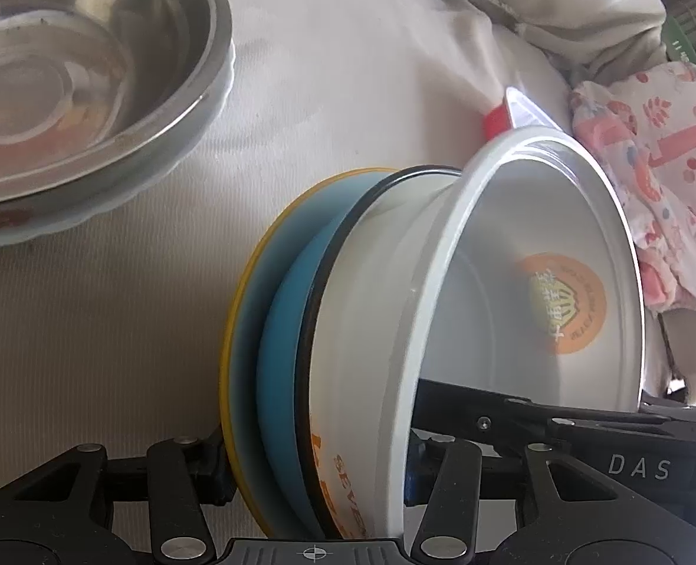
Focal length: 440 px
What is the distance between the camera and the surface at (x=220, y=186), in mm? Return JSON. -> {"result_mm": 190}
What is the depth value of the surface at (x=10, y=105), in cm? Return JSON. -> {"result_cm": 13.7}
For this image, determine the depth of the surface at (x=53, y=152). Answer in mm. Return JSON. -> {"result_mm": 144}
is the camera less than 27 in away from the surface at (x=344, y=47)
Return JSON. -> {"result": true}
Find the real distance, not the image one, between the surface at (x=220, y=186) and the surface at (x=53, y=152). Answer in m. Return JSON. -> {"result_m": 0.077}
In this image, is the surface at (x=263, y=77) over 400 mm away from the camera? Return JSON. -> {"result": false}
